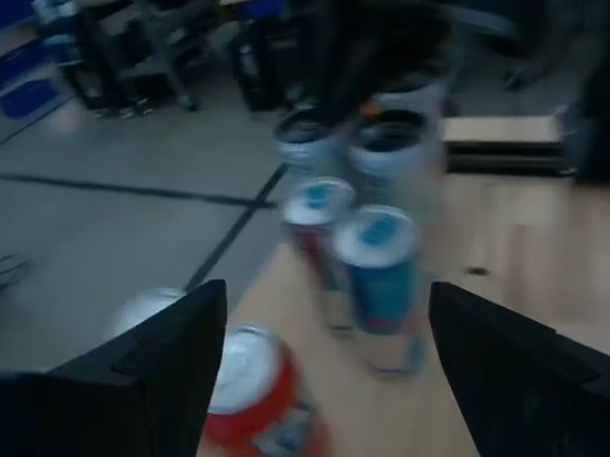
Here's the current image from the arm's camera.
camera range to the surface at 112,147 - 339.5 centimetres
closest between the surface at 456,185 and the surface at 112,93 - the surface at 456,185
the surface at 258,255 z-depth - 194.1 centimetres
depth reading for the surface at 337,218 - 26.6 centimetres
straight-line distance the surface at 112,147 to the surface at 112,93 - 75.4 centimetres
camera depth of the surface at 211,306 - 8.9 centimetres
the surface at 179,317 camera depth - 7.9 centimetres
the surface at 211,306 / the surface at 456,185 distance - 66.6 centimetres
